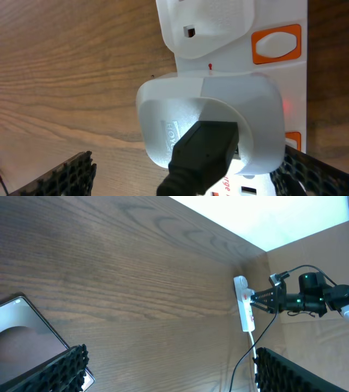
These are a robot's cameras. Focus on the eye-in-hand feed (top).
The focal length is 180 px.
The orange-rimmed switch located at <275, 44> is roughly 2 cm across.
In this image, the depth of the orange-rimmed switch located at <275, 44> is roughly 8 cm.
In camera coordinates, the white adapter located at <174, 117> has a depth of 8 cm.
